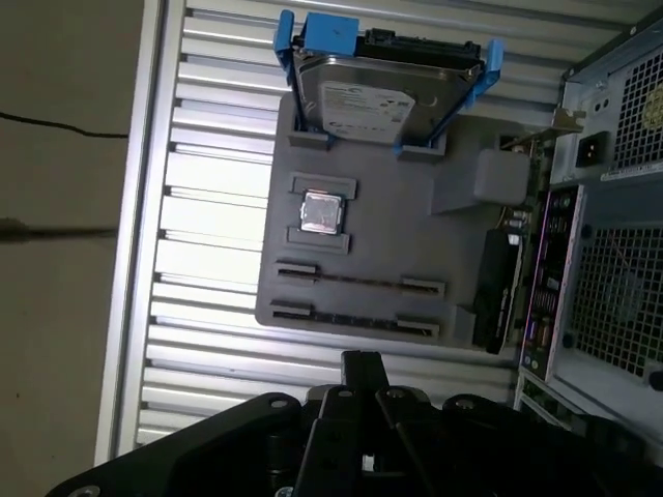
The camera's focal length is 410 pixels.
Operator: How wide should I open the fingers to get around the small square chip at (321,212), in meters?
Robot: 0.036
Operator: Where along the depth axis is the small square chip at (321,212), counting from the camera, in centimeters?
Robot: 34.7
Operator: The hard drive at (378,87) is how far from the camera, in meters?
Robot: 0.236
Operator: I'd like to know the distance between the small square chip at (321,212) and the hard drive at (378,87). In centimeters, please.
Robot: 13.2
